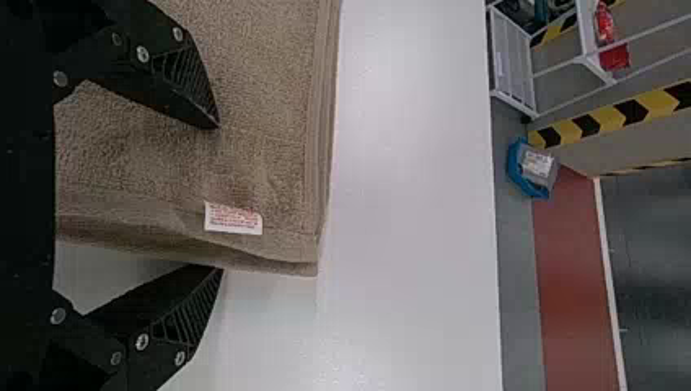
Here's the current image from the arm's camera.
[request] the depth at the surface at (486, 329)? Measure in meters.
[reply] approximately 0.30 metres
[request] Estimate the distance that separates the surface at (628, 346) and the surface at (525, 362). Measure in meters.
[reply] approximately 1.26 metres
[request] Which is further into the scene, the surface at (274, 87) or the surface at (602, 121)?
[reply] the surface at (602, 121)
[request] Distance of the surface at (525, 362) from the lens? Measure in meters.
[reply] approximately 1.68 metres
